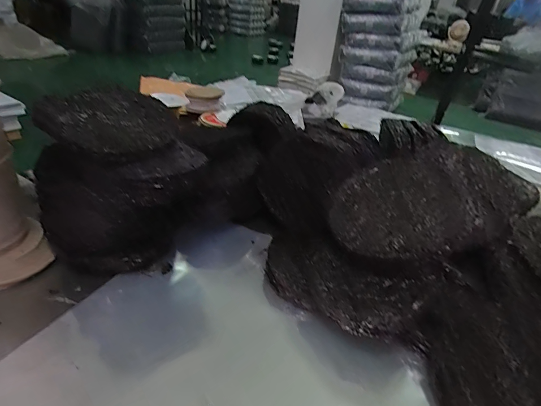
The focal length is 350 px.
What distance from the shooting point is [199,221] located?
0.709m

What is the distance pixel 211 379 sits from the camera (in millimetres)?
474

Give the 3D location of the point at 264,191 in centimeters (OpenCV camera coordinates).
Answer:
(-1.2, -2.6, 76.2)

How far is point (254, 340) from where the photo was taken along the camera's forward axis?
1.727ft

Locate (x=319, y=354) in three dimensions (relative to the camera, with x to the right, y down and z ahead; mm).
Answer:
(77, 240, 549)

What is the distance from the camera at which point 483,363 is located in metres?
0.472

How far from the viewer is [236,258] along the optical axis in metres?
0.723

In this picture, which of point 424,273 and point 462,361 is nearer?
point 462,361

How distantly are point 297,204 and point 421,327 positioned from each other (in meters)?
0.322

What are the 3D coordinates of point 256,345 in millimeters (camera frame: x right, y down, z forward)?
(-21, 214, 521)

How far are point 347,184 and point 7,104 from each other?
2411 millimetres

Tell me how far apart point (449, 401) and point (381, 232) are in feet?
0.820

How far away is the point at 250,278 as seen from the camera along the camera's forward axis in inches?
27.92

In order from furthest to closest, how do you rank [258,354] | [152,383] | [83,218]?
[83,218], [258,354], [152,383]

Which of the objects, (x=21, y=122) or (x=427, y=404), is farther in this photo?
(x=21, y=122)

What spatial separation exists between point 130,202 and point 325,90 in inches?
37.83

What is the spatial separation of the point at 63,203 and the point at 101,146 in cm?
14.0

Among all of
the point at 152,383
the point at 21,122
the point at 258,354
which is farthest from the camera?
the point at 21,122

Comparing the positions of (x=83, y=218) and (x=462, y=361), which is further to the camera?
(x=83, y=218)

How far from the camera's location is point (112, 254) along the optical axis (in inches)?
23.71

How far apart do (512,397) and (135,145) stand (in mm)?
605

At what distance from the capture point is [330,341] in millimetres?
569

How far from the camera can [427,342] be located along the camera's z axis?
544 millimetres
